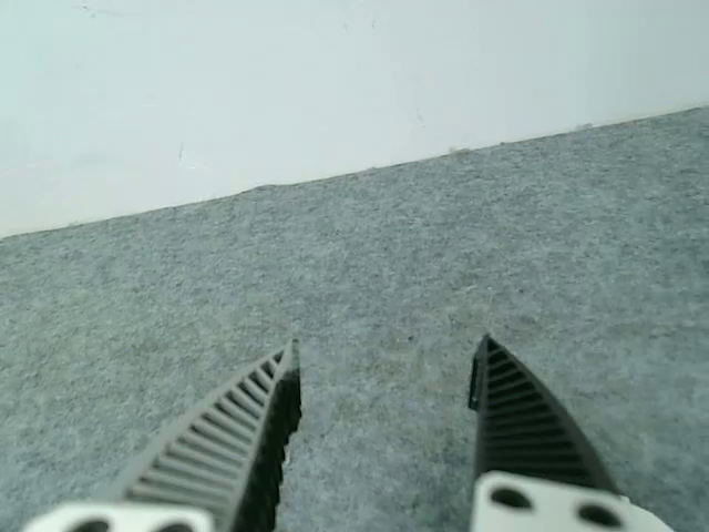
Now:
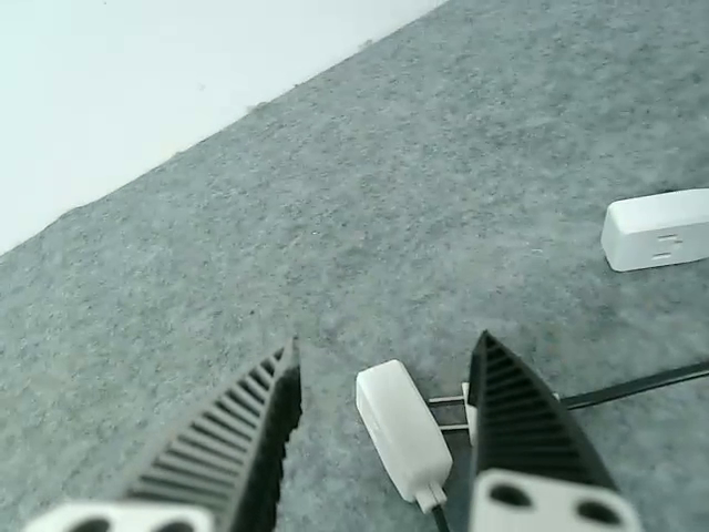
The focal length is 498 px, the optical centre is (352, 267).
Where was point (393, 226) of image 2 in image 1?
[573, 311]
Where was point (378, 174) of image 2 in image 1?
[568, 255]
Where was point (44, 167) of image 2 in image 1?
[263, 143]
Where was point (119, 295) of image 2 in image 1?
[290, 275]
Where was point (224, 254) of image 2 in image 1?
[395, 274]
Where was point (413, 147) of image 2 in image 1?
[612, 242]
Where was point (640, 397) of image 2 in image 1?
out of view
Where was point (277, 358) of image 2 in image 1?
on the gripper
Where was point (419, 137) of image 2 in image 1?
[621, 234]
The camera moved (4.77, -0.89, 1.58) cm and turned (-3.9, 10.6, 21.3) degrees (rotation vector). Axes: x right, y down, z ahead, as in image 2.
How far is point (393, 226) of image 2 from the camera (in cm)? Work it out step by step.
Match in image 1: (573, 311)
Lens distortion: small
Without the rotation = (573, 311) rotated by (3.9, -10.6, -21.3) degrees = (467, 214)
Shift in x = 467 − 393 = 74 px
Pixels from centre = 467 − 352 = 115 px
Depth = (focal length × move right − pixels from centre × move ahead) ÷ shift = (498 × 4.77 − 115 × 1.58) ÷ 74 = (2375.46 − 181.7) ÷ 74 = 2193.76 ÷ 74 = 29.6 cm
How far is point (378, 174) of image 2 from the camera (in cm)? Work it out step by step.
Match in image 1: (568, 255)
Lens distortion: small
Without the rotation = (568, 255) rotated by (3.9, -10.6, -21.3) degrees = (445, 166)
Shift in x = 445 − 378 = 67 px
Pixels from centre = 445 − 352 = 93 px
Depth = (focal length × move right − pixels from centre × move ahead) ÷ shift = (498 × 4.77 − 93 × 1.58) ÷ 67 = (2375.46 − 146.94) ÷ 67 = 2228.52 ÷ 67 = 33.3 cm
